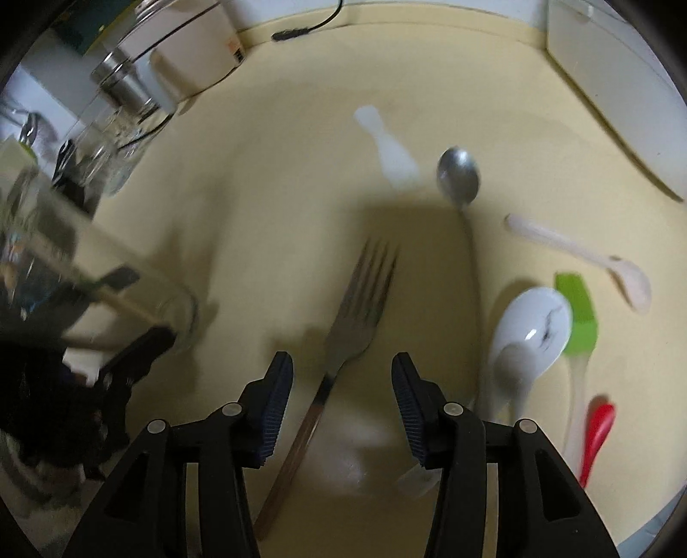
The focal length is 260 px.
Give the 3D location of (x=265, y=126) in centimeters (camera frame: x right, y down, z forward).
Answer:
(-7.9, -16.9, 22.2)

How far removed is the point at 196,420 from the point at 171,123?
407mm

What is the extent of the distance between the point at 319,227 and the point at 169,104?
337 mm

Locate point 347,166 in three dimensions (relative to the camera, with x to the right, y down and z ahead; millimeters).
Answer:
(3, -98, 187)

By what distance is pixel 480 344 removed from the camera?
0.139m

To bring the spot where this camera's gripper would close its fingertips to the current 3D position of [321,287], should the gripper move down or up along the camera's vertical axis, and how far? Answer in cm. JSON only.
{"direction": "up", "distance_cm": 4.0}

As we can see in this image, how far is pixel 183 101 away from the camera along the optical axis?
283mm

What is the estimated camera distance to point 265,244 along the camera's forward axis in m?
0.184

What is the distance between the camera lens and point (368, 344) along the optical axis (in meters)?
0.152

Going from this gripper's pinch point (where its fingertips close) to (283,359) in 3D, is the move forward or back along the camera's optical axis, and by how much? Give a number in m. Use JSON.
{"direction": "back", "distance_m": 0.026}

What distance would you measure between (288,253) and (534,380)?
6.99 inches

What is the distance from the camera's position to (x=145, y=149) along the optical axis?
0.281 meters

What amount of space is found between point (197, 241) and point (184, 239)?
0.062 feet

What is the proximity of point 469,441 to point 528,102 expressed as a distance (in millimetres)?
314

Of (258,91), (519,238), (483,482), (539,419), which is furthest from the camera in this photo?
(258,91)

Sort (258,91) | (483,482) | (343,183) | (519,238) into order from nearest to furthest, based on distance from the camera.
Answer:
(483,482) → (519,238) → (343,183) → (258,91)

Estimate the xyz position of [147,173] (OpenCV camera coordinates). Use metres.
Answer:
(-0.261, -0.161, 0.257)

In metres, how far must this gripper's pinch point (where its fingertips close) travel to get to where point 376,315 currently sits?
0.040

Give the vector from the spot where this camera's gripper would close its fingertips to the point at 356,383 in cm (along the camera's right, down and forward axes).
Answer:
(0.7, 1.6, 1.9)

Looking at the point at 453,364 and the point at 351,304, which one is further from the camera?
the point at 351,304

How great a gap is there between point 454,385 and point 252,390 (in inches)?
4.31

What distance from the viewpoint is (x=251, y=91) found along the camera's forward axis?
0.823 feet

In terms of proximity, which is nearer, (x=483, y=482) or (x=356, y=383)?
(x=483, y=482)

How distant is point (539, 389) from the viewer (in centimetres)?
12.1

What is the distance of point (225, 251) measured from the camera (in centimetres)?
19.0

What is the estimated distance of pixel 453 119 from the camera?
18.2 centimetres

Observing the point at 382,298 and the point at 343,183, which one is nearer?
the point at 382,298
